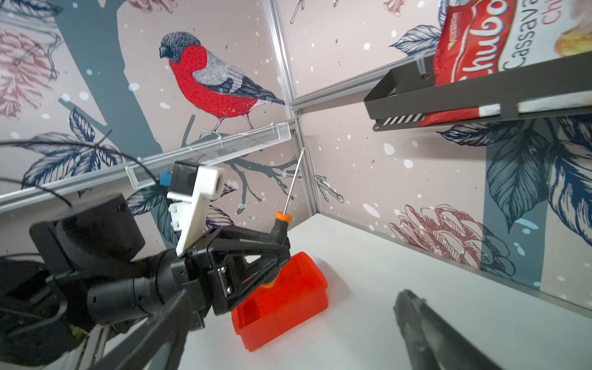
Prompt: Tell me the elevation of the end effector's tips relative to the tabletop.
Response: 30.8 cm.

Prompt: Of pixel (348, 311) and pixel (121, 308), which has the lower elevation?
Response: Pixel (348, 311).

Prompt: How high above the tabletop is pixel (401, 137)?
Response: 26.3 cm.

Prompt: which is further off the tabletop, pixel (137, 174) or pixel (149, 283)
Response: Pixel (137, 174).

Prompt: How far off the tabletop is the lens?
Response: 38.3 cm.

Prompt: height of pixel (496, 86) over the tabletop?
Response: 35.3 cm.

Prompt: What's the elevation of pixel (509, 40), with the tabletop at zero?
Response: 39.7 cm.

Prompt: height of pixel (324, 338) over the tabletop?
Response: 0.0 cm.

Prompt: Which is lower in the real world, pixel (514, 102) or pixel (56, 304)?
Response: Pixel (56, 304).

